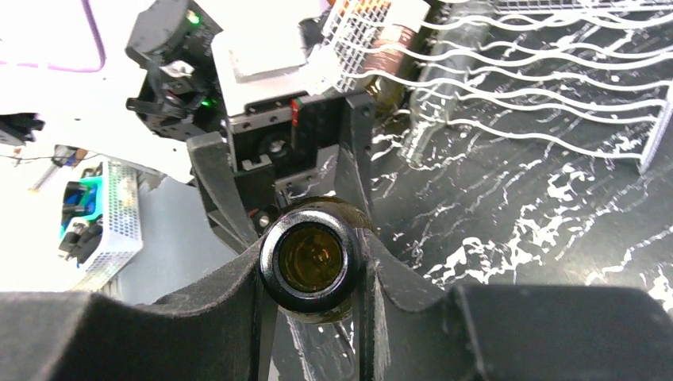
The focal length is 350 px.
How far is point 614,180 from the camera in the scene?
0.36 metres

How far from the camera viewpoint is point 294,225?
4.19 inches

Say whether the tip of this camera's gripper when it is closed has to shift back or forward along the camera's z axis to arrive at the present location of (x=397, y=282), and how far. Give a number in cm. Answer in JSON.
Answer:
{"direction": "back", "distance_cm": 6.5}

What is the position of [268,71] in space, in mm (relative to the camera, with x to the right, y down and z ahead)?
(-42, -75, 209)

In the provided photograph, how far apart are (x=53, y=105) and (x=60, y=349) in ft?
1.42

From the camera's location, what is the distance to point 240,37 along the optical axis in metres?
0.20

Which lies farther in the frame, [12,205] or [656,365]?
[12,205]

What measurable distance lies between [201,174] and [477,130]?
370mm

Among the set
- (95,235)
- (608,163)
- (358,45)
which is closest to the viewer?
(608,163)

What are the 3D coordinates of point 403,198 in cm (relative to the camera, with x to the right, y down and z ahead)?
(9.4, 0.6, 48.5)

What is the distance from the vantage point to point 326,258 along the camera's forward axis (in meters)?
0.11

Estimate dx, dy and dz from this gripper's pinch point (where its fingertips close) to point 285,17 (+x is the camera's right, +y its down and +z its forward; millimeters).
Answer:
(-22, -119, 47)

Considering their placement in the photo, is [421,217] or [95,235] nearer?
[421,217]

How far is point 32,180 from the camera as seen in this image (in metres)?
1.23

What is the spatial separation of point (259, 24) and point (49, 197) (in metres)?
1.43

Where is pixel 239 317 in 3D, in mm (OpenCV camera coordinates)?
(-22, 28, 78)

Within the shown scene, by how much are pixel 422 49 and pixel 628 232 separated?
13.27 inches

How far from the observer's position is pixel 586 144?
1.257 feet

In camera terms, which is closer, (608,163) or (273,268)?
(273,268)

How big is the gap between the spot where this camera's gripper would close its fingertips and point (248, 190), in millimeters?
141

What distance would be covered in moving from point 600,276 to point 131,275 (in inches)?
35.07

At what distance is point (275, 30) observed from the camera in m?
0.20

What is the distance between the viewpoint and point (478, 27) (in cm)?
46.5

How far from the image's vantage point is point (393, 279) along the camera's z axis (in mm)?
87

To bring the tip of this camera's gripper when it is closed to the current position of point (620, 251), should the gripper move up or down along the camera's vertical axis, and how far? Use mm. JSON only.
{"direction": "down", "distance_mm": 39}

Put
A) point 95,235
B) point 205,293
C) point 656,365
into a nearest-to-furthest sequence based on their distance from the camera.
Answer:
point 656,365 → point 205,293 → point 95,235

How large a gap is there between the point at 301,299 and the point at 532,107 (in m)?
0.43
